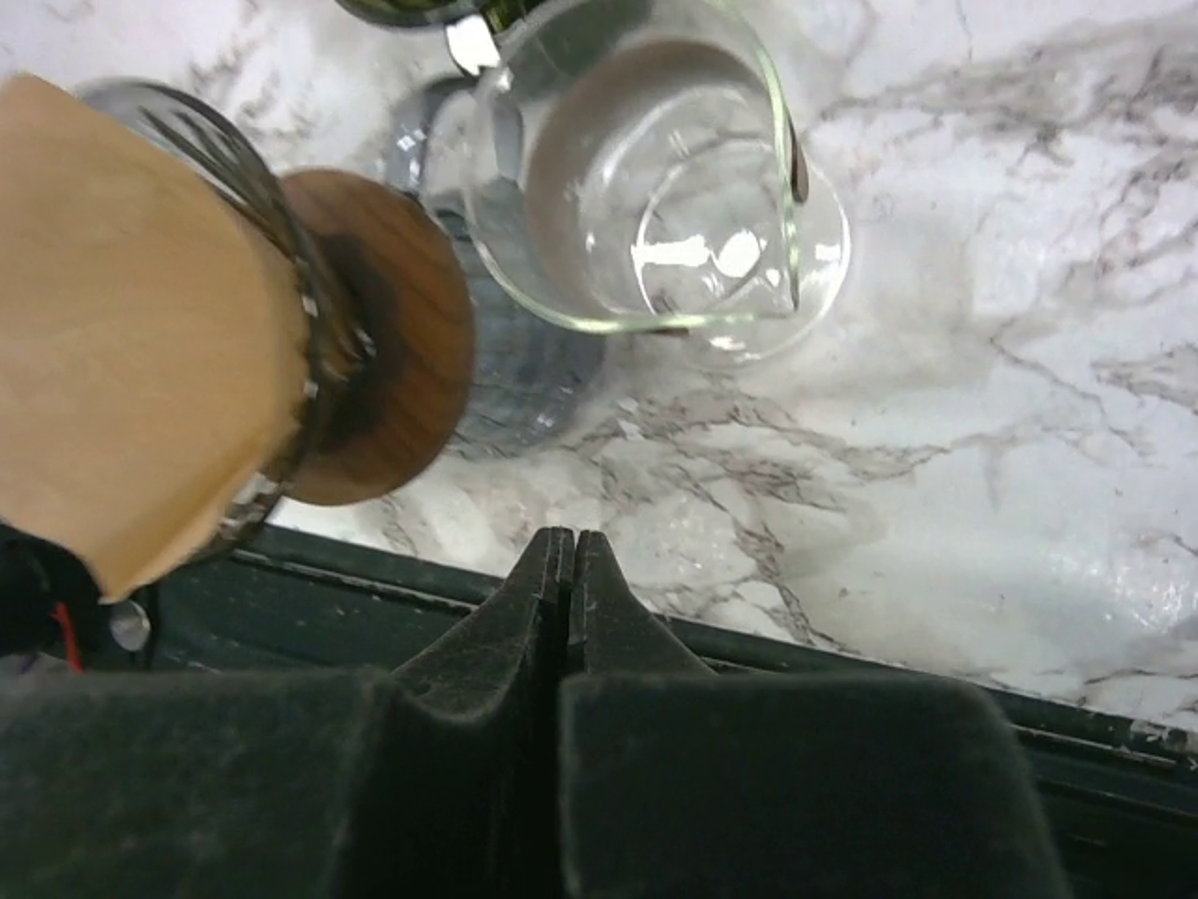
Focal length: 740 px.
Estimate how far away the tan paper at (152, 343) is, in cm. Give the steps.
Real span ≈ 8.5 cm
Edges: (152, 147), (152, 579)
Span in pixels = 579 − 147 = 432 px
Distance from the camera = focal length × real span / span in pixels = 740 × 8.5 / 432 = 14.6 cm
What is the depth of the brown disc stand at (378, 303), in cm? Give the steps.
Real span ≈ 8.9 cm
Edges: (377, 183), (381, 494)
Span in pixels = √((381 − 377)² + (494 − 183)²) = 311 px
Distance from the camera = focal length × real span / span in pixels = 740 × 8.9 / 311 = 21.2 cm
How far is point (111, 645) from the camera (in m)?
0.420
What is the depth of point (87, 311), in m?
0.137
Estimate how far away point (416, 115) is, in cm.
22.8
